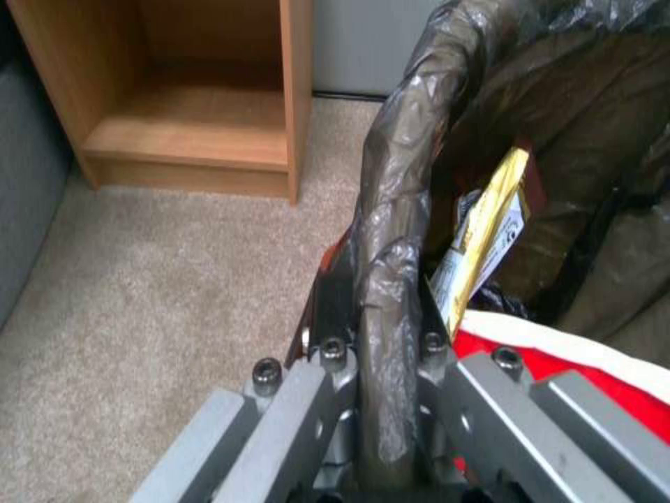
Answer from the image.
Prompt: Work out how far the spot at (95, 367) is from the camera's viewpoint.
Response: I'd estimate 48.0 cm.

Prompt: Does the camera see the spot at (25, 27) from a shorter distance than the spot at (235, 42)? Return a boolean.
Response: true

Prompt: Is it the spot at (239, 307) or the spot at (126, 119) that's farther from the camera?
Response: I think the spot at (126, 119).

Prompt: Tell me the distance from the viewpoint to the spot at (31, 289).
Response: Approximately 53.7 cm.

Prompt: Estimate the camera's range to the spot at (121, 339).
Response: The camera is 50.5 cm from the spot at (121, 339).

